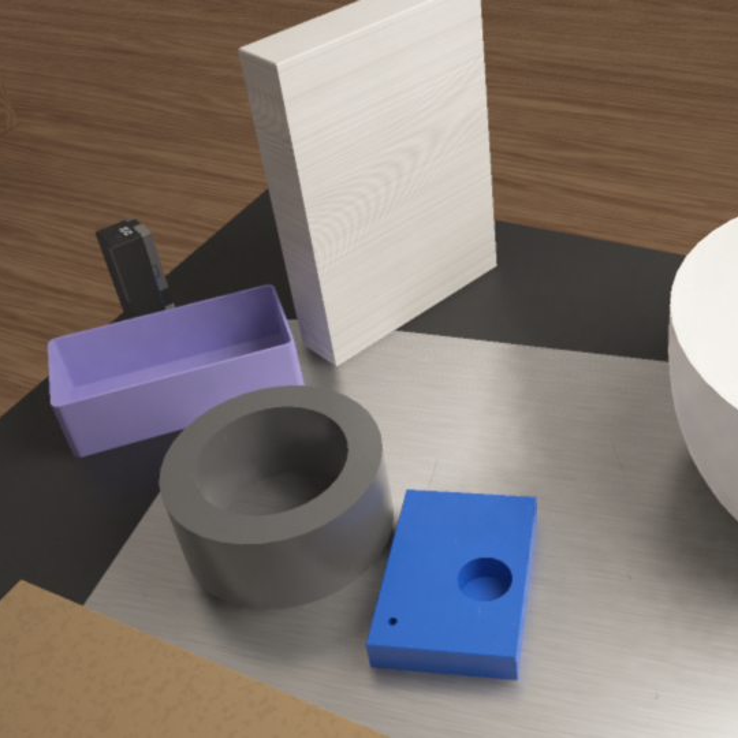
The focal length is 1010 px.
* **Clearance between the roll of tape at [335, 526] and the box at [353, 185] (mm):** 73 millimeters
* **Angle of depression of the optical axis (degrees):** 39 deg
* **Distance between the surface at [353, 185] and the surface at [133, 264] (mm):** 147 millimeters
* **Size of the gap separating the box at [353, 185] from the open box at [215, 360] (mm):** 9 millimeters
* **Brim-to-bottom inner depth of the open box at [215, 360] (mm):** 38 millimeters
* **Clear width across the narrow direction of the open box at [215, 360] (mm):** 63 millimeters
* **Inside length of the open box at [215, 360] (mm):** 134 millimeters
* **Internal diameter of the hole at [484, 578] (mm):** 26 millimeters
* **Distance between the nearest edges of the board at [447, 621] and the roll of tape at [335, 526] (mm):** 7 millimeters
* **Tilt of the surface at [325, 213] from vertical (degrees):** 0 deg
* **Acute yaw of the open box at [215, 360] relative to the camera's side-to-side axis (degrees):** 15 deg
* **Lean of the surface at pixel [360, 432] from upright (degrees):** 90 deg
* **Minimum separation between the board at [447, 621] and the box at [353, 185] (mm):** 133 millimeters
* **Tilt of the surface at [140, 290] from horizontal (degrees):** 90 deg
